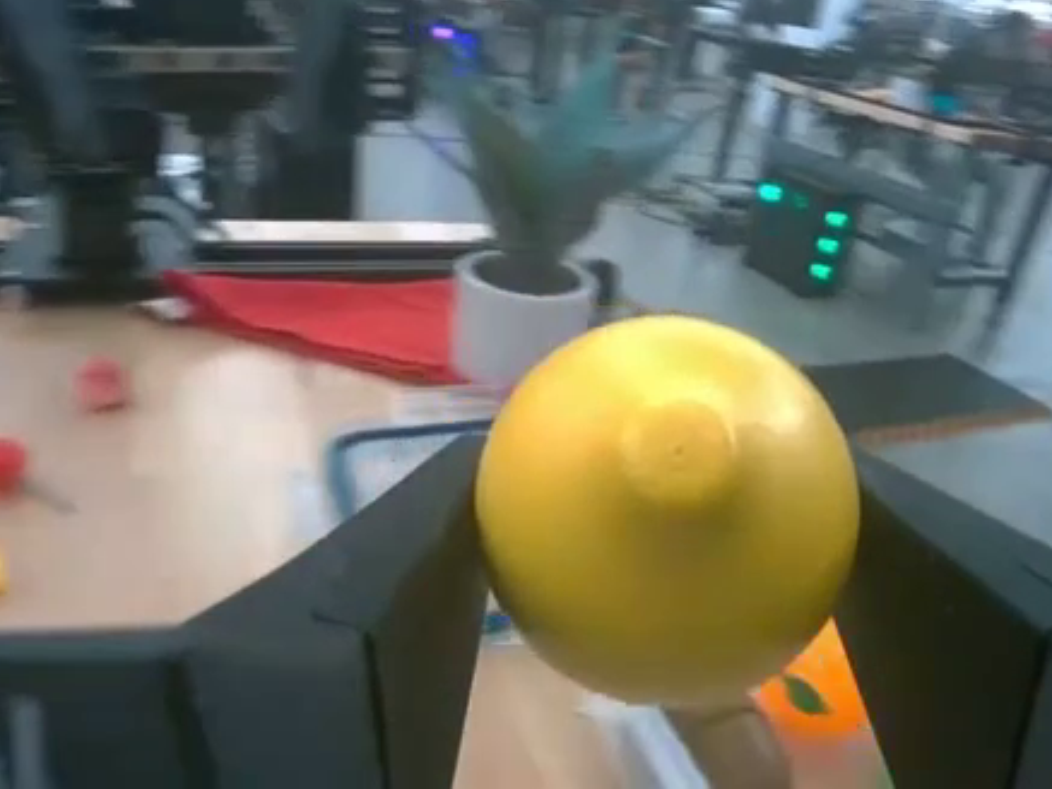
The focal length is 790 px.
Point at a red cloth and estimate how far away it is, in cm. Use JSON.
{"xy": [359, 323], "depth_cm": 59.9}
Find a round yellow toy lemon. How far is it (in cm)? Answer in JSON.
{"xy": [670, 501], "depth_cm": 7.6}
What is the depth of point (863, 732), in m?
0.319
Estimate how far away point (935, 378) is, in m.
2.735
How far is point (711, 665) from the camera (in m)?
0.082
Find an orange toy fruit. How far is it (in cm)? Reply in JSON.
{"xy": [810, 696], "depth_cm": 31.2}
